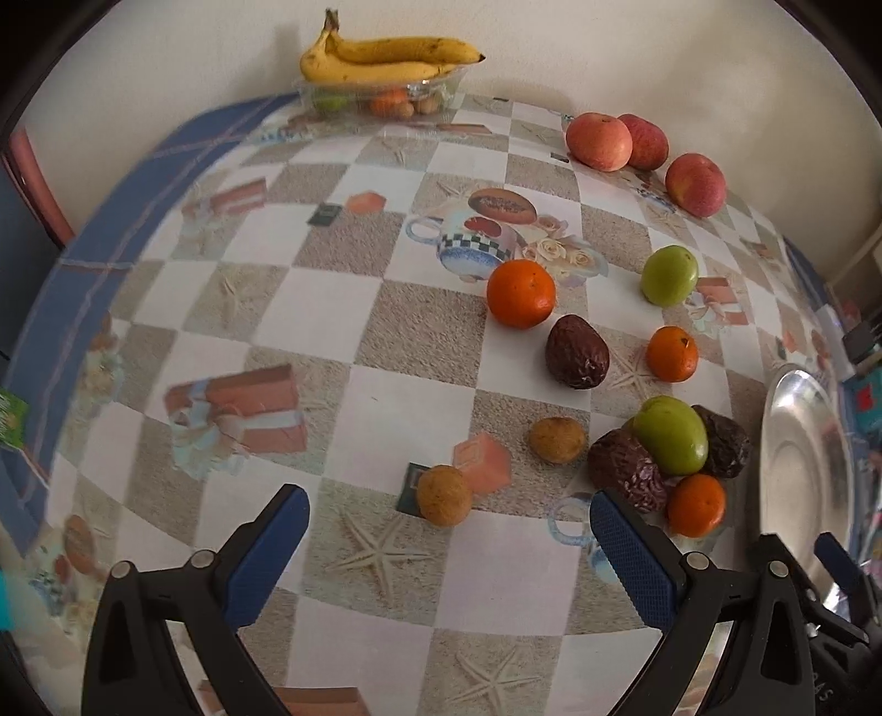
**Question:** Which is the smaller physical object here, the dark wrinkled fruit at x=577, y=352 or the small brown fruit at x=443, y=494?
Options: the dark wrinkled fruit | the small brown fruit
**Answer:** the small brown fruit

**Question:** Compared to the green fruit at x=671, y=434, does the small brown fruit at x=443, y=494 lie to the left or the right in this wrist-camera image?
Options: left | right
**Answer:** left

**Question:** Which direction, right or left, would a robot push the dark wrinkled fruit at x=577, y=352 to get it to the small brown fruit at x=443, y=494?
Options: right | left
**Answer:** left

**Question:** Picture-wise, is the small brown fruit at x=443, y=494 up or down from the dark wrinkled fruit at x=577, y=352?
Options: down | up
**Answer:** down

